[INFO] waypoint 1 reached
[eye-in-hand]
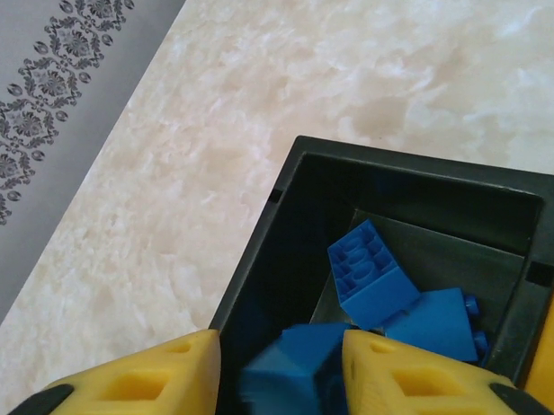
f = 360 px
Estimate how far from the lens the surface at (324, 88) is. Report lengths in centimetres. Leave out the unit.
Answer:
29.4
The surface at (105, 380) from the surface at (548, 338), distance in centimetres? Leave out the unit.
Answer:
11.9
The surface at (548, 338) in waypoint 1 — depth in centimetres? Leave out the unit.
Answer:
10.3
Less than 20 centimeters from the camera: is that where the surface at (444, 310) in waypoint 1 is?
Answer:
Yes
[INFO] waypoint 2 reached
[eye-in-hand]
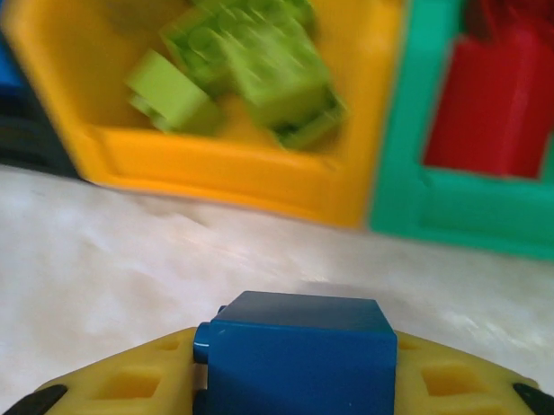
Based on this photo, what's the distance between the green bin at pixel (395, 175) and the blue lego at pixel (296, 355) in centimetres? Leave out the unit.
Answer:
6.4
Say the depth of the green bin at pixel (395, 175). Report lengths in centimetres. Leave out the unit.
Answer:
10.7
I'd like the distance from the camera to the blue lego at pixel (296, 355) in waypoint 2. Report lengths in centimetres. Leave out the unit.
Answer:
6.8
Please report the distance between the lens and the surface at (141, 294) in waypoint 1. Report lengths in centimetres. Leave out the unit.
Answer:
32.1
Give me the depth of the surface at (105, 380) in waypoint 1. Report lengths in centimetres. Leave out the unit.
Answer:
6.5
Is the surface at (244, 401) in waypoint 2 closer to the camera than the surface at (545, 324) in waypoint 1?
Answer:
Yes
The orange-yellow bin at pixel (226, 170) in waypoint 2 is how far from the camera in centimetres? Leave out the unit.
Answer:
13.3
